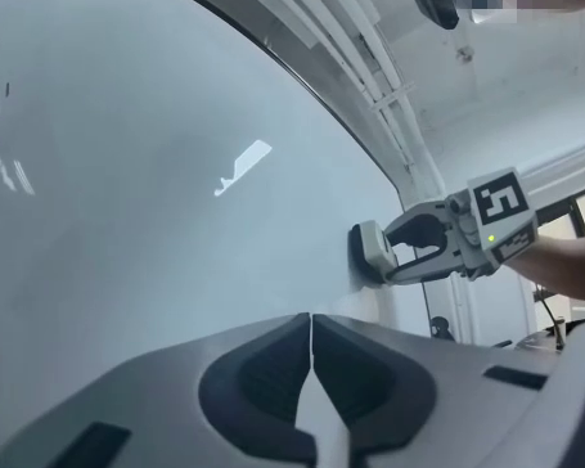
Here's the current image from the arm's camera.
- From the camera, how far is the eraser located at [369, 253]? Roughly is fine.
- 21 cm or so.
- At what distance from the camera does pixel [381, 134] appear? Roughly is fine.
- 217 cm, roughly.
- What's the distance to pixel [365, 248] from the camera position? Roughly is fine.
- It's 22 cm away.
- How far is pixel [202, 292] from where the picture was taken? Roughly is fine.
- It's roughly 10 cm from the lens.
